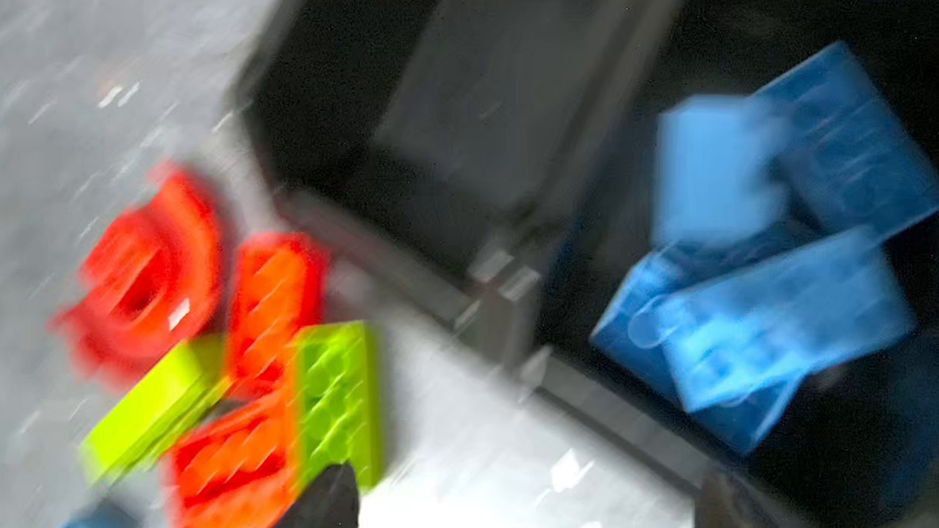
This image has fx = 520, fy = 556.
[INFO] lateral correction for the blue bricks at (779, 325): Right
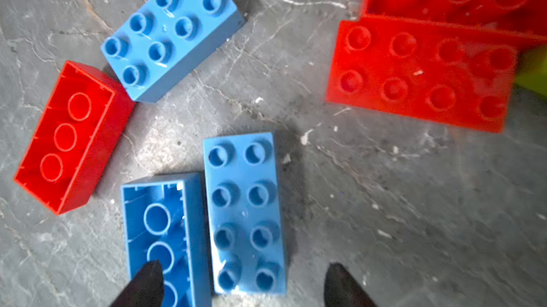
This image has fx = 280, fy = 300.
[INFO] lateral correction for the upturned blue lego at (172, 211): Left
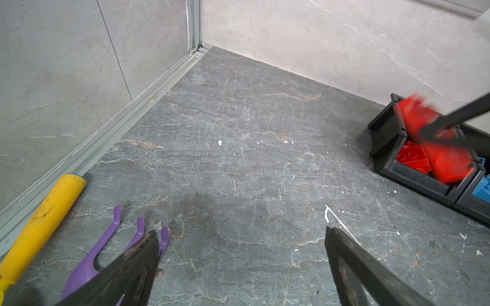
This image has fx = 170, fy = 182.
[INFO] lateral correction for the purple rake at (82, 274): Left
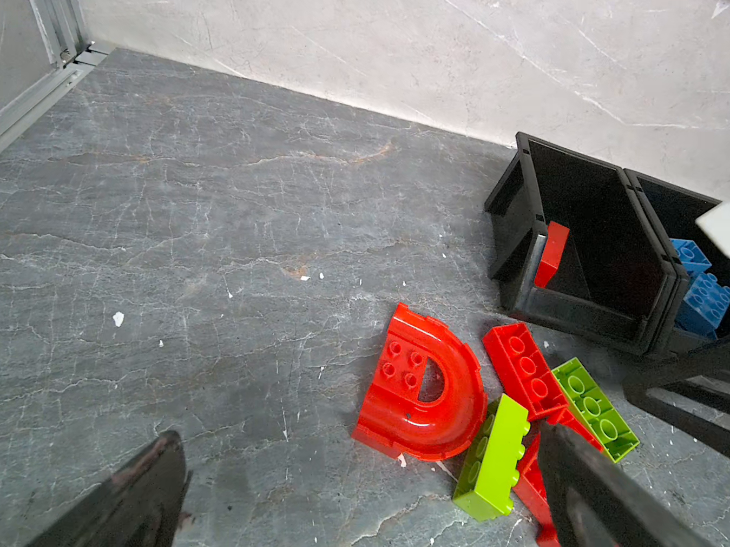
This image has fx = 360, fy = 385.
[INFO] lateral correction for the red arch at (428, 397): Right
